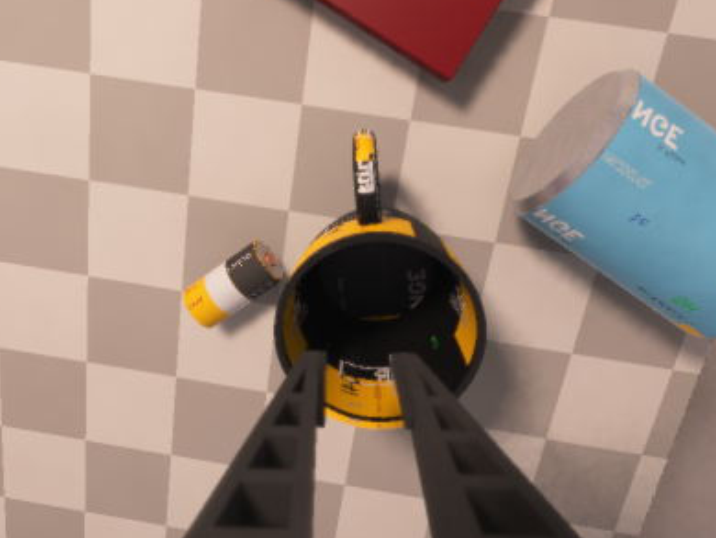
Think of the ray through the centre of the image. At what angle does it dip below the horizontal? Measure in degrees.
73
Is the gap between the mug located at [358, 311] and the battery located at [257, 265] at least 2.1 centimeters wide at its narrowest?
no
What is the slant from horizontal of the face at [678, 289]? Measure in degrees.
42
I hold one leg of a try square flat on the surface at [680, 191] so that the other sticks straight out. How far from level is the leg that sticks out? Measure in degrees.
83
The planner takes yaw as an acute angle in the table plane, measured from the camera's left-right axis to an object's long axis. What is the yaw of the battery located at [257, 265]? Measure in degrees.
35
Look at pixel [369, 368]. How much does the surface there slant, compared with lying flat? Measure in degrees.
86
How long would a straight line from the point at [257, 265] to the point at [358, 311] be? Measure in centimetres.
6.4
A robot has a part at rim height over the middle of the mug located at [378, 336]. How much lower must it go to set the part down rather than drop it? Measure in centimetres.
9.2
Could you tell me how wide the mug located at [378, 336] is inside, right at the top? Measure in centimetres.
7.5
